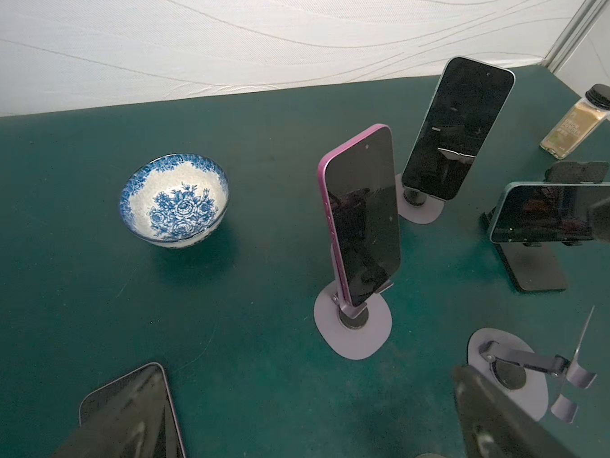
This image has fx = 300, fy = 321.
The sideways direction that takes the gripper away from the bowl located at (173,199) is right.
The bowl located at (173,199) sits, compared with the lilac phone stand located at (419,207), to the left in the photo.
If the bowl located at (173,199) were picked up and set down at the pink-edged phone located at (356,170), it would have traveled across the image to the right.
Pushing the lilac phone stand located at (419,207) to the pink-edged phone moves it, in depth from the camera, closer
